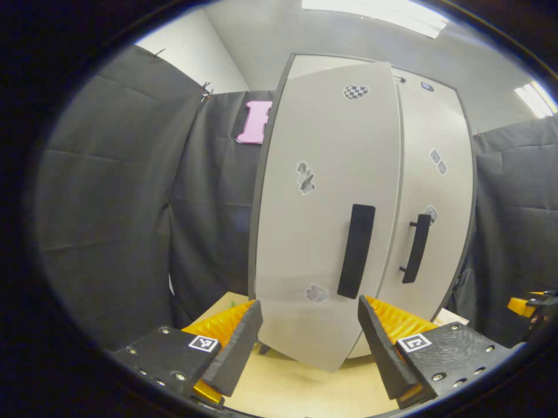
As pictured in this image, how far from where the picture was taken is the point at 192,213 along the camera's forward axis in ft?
3.116

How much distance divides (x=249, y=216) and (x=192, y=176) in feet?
1.403

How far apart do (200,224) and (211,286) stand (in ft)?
1.364

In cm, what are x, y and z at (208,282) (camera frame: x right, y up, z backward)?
(-42.7, -47.7, -95.7)

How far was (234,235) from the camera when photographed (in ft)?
3.135

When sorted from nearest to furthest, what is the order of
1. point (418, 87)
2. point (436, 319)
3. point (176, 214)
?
1. point (418, 87)
2. point (436, 319)
3. point (176, 214)

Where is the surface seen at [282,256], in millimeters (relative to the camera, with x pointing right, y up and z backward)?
(4, -108, -363)

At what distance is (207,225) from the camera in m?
0.954

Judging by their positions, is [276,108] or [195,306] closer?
[276,108]

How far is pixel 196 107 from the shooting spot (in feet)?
3.335

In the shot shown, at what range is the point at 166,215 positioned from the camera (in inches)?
36.13

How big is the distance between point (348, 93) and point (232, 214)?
2.722ft

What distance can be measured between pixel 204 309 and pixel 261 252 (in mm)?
935

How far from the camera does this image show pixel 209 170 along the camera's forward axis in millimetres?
972

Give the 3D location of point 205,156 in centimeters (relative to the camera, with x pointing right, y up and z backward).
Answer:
(-43.5, 33.9, -97.9)

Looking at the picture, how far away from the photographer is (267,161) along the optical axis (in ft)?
1.300

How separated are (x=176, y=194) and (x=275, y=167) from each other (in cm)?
81.6

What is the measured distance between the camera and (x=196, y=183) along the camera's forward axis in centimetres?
96.4

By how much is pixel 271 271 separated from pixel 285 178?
225 mm

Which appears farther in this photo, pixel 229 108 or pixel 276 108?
pixel 229 108

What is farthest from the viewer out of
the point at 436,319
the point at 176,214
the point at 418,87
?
the point at 176,214

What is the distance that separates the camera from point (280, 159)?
372 millimetres

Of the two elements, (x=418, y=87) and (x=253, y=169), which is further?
(x=253, y=169)
